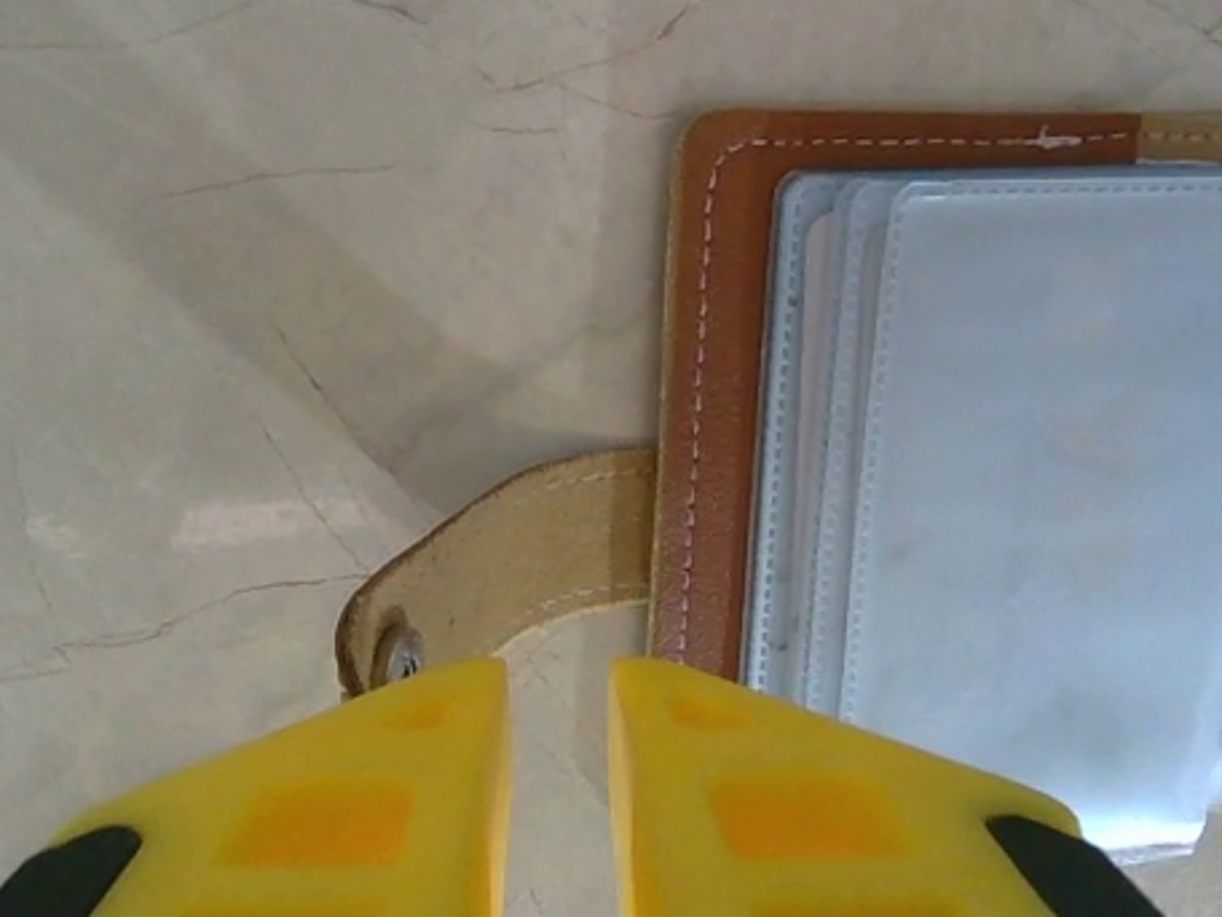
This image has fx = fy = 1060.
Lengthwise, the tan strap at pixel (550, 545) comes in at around 1.6 inches.
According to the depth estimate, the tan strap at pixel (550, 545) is 5.1 inches from the camera.
